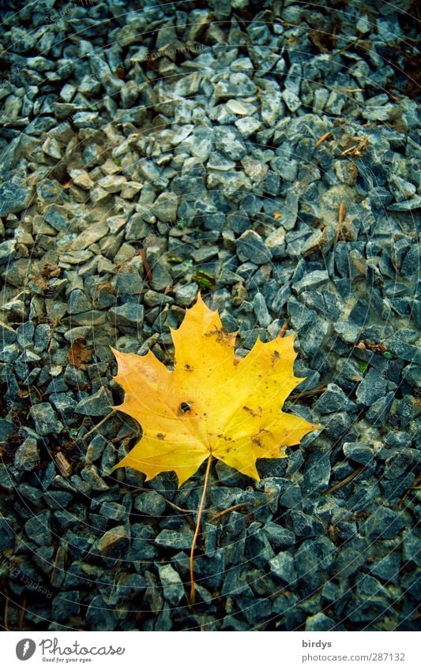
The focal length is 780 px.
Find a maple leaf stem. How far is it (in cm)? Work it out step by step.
Position in the image: (197, 528)
Edges: (189, 602), (210, 454)
Apparent size = sqrt((210 - 189)^2 + (602 - 454)^2) = 149 px
True size ≈ 9.5 cm
Distance from the camera = focal length * true size / apparent size = 780 * 9.5 / 149 = 49.7 cm
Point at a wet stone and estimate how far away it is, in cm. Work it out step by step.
Position in the image: (384, 523)
Edges: (363, 529), (403, 518)
Apparent size = sqrt((403 - 363)^2 + (529 - 518)^2) = 41 px
True size ≈ 2.6 cm
Distance from the camera = focal length * true size / apparent size = 780 * 2.6 / 41 = 49.5 cm
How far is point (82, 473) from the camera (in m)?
0.512
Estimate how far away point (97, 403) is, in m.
0.529
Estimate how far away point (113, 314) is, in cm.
55.3
